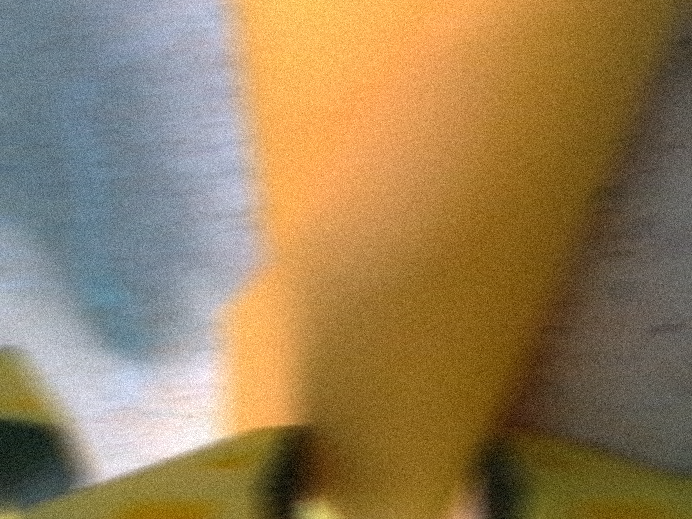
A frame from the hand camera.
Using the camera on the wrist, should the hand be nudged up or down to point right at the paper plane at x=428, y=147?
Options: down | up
up
